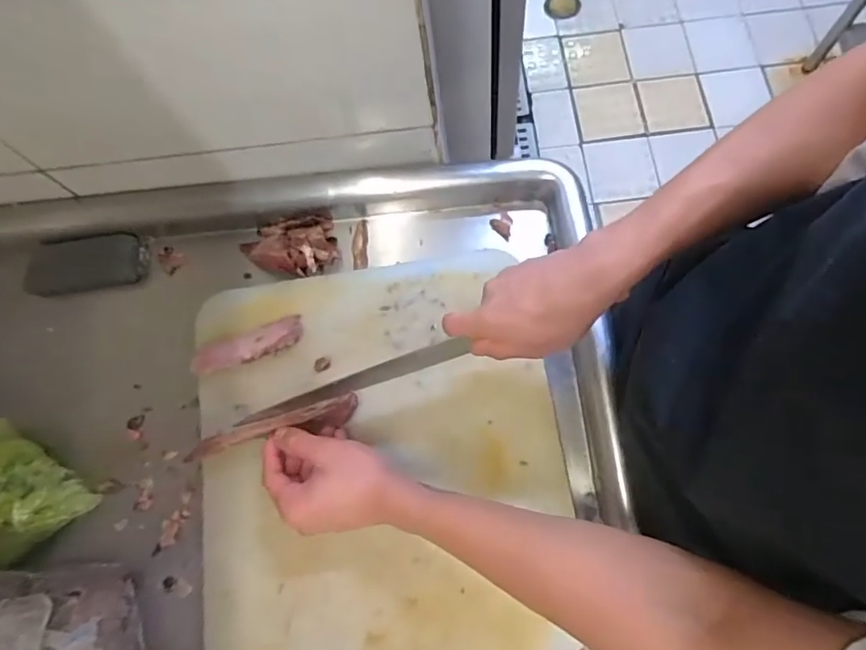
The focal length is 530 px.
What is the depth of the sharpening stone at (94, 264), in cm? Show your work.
Opposite edges: (25, 274), (148, 255)
Physical size: about 13.8 cm
Size in pixels = sqrt((148 - 25)^2 + (274 - 255)^2) = 124 px
Distance from the camera = focal length * physical size / size in pixels = 530 * 13.8 / 124 = 59.0 cm
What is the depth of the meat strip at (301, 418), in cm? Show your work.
Opposite edges: (185, 457), (356, 407)
Physical size: about 16.9 cm
Size in pixels = sqrt((356 - 185)^2 + (457 - 407)^2) = 178 px
Distance from the camera = focal length * physical size / size in pixels = 530 * 16.9 / 178 = 50.3 cm
